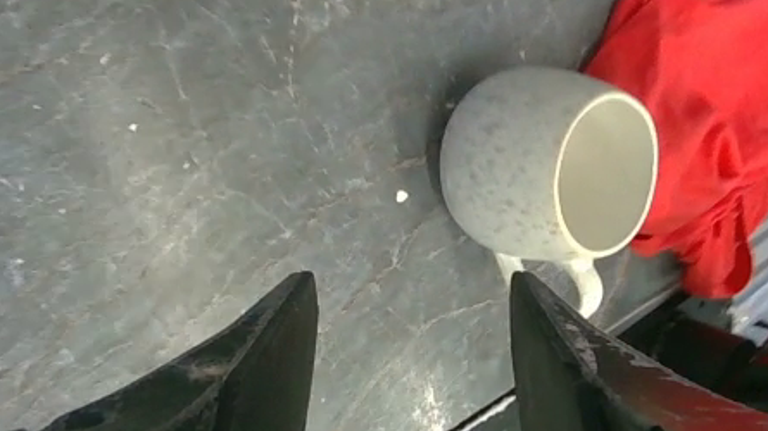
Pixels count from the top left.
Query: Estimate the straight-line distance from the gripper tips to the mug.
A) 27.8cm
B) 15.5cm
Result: B
